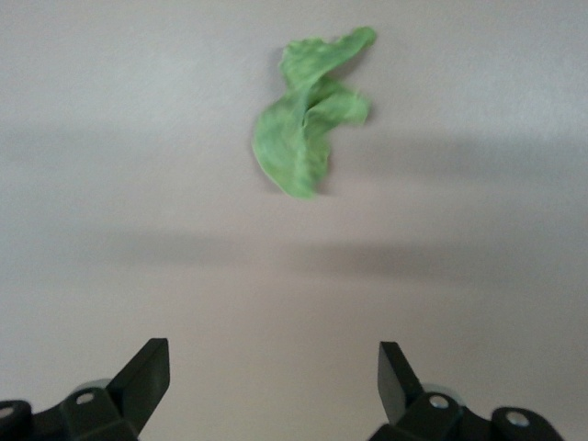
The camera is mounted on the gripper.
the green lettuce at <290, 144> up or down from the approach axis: up
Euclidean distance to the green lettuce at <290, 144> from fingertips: 18 centimetres
